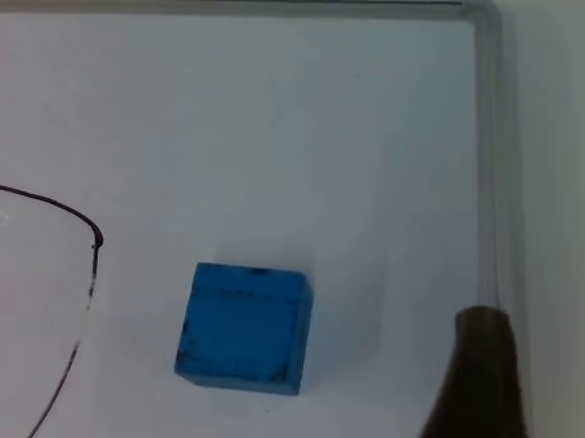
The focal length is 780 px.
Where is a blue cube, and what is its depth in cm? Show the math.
Pixel: (244, 326)
Edge pixels: (237, 388), (251, 268)
Apparent span = √((251 - 237)² + (388 - 268)²) = 121 px
Real span ≈ 5.3 cm
Distance from the camera = focal length × real span / apparent span = 780 × 5.3 / 121 = 34.2 cm
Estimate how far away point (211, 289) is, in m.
0.357
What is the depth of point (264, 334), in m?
0.349
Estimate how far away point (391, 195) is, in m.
0.431
